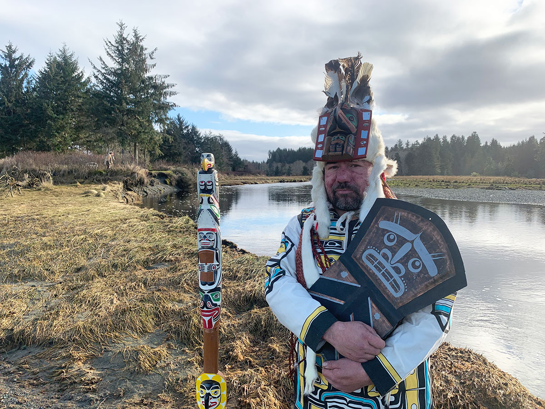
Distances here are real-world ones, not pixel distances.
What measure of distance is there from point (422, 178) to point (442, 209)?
35.4 m

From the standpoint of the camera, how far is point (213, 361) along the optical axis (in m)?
2.12

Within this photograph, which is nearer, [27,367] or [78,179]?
[27,367]

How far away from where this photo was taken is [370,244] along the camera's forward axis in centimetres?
138

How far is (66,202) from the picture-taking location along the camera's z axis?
10695 millimetres

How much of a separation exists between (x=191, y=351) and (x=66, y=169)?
1839 centimetres

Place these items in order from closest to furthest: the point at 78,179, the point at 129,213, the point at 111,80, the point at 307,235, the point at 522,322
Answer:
the point at 307,235 < the point at 522,322 < the point at 129,213 < the point at 78,179 < the point at 111,80

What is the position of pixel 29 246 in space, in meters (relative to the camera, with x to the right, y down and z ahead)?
(-4.29, 0.74, 5.52)

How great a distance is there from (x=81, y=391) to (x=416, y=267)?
2680mm

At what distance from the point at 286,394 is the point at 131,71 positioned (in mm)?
25148

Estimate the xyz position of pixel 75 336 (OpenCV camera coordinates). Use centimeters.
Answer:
(-191, 128, 303)

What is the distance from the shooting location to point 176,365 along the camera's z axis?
9.09 ft

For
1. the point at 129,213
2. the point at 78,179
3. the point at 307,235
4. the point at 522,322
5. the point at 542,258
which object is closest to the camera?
the point at 307,235

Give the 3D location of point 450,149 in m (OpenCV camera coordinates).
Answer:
(39.76, -12.24, 69.88)

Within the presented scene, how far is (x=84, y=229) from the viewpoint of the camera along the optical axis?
6.88 metres

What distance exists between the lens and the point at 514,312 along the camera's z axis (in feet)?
13.6

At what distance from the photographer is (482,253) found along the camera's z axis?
6.65 m

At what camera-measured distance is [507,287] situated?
16.3 feet

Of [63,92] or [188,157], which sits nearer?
[63,92]

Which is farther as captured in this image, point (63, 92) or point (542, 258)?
point (63, 92)

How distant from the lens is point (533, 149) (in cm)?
5447

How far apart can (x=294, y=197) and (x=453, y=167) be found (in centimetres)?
6269

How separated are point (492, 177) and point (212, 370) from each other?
57.5 meters
